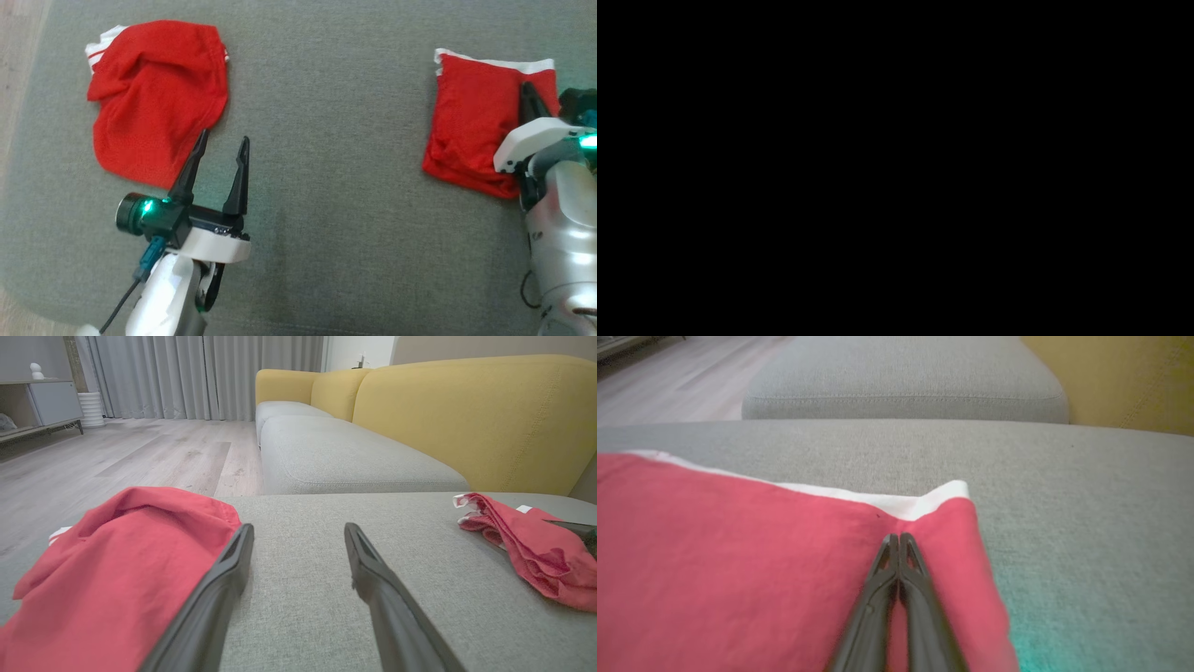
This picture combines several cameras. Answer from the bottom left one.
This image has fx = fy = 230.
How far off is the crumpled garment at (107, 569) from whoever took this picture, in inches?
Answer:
5.6 in
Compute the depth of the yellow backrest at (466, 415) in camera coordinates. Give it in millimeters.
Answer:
710 mm
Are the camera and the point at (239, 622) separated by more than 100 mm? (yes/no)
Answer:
yes
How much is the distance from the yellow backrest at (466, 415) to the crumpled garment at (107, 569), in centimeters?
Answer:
93.9 cm
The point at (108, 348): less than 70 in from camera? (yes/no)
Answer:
no
